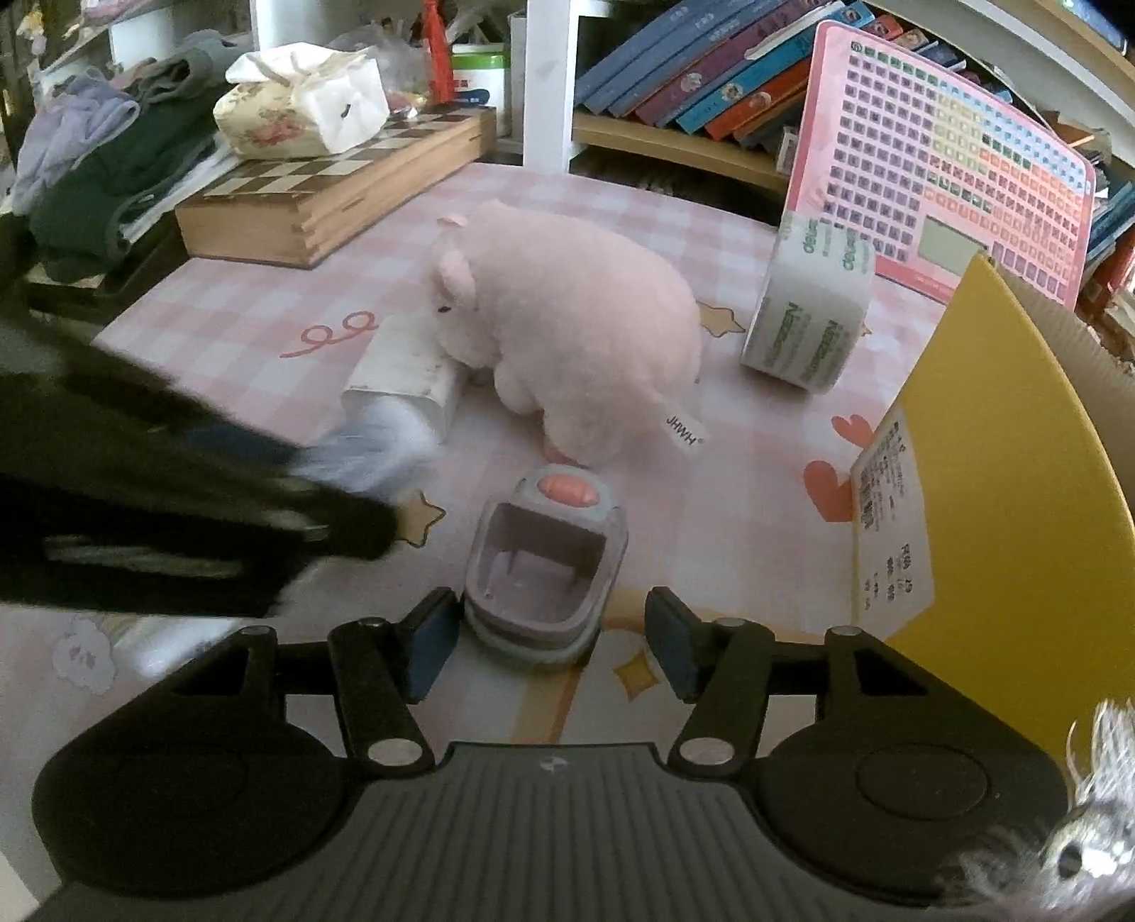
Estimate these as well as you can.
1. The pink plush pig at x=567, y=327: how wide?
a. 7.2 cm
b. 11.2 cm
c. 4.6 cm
a
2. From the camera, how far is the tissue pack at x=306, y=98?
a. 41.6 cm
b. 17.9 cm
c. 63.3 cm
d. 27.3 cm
d
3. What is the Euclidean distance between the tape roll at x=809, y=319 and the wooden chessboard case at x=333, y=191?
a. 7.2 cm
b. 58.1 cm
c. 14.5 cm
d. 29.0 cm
d
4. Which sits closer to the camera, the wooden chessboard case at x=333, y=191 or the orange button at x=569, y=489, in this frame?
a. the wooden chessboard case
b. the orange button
b
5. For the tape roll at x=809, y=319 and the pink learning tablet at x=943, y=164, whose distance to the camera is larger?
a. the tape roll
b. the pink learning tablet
b
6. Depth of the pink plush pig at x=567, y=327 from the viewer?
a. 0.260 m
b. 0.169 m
b
